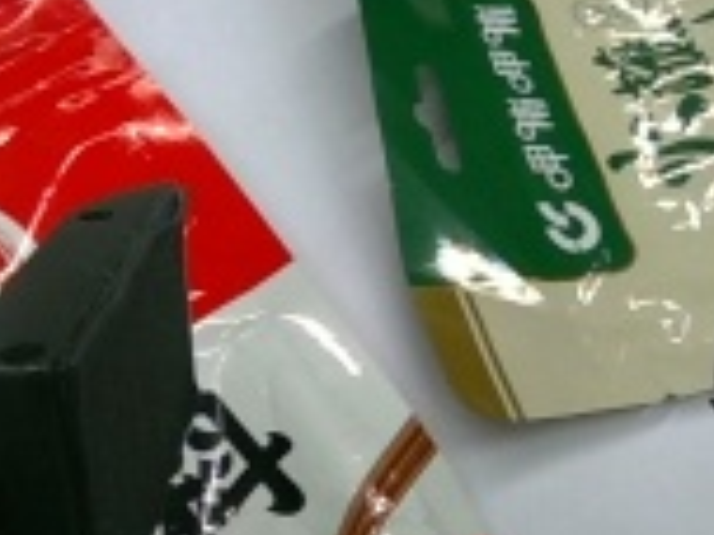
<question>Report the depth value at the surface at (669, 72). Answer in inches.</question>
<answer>8.7</answer>
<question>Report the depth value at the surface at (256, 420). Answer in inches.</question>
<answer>6.5</answer>
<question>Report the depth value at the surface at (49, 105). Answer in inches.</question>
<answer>7.4</answer>
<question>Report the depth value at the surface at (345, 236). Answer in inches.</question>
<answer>7.8</answer>
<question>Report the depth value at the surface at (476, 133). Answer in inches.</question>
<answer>8.0</answer>
